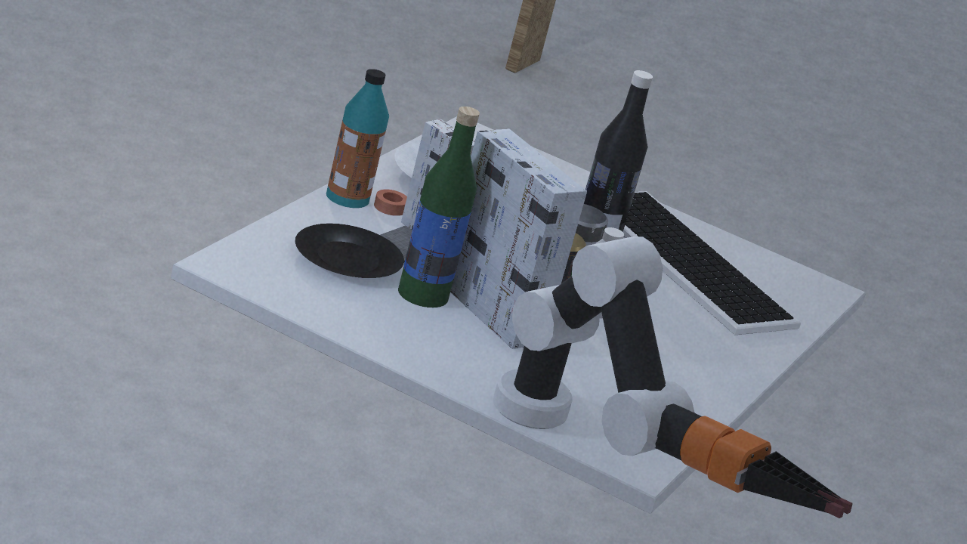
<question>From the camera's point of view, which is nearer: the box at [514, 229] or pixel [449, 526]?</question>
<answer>The box at [514, 229] is nearer.</answer>
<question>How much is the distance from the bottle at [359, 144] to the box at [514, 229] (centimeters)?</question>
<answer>~38cm</answer>
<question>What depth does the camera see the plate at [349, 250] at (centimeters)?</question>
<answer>Approximately 333cm.</answer>
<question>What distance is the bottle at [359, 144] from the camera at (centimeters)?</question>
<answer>Roughly 342cm.</answer>
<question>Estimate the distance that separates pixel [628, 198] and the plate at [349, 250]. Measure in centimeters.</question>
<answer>They're about 46cm apart.</answer>
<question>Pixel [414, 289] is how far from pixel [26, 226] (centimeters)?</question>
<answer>I get 162cm.</answer>
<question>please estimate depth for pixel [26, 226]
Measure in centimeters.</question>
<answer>It's roughly 461cm from the lens.</answer>
